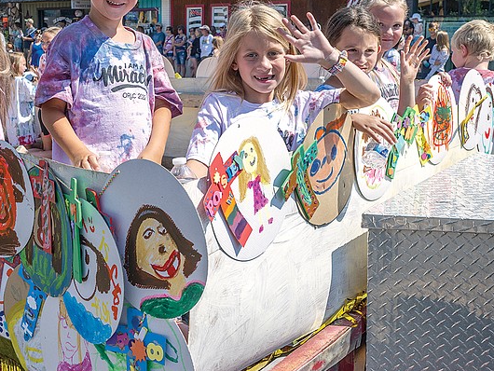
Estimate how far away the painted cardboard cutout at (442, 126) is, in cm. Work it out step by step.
Edges: (436, 76), (436, 164)
Actual size ≈ 39.0 cm
Apparent size = 164 − 76 = 88 px
Focal length ≈ 620 px
Distance = focal length × actual size / apparent size = 620 × 39.0 / 88 = 274.8 cm
